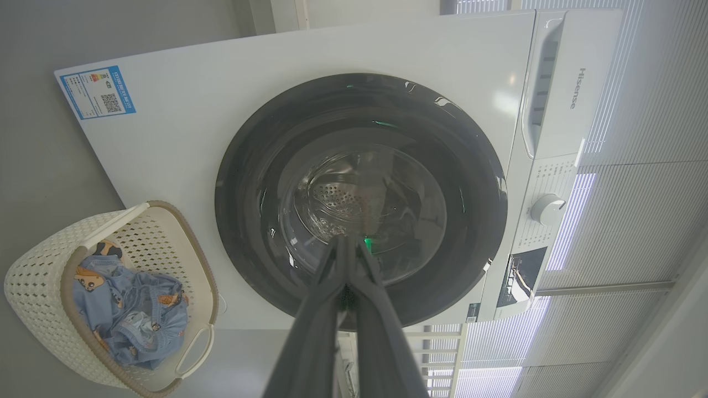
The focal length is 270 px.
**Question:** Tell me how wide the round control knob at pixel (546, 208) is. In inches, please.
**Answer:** 1.8 in

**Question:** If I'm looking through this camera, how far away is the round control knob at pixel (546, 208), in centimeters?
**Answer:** 42.6 cm

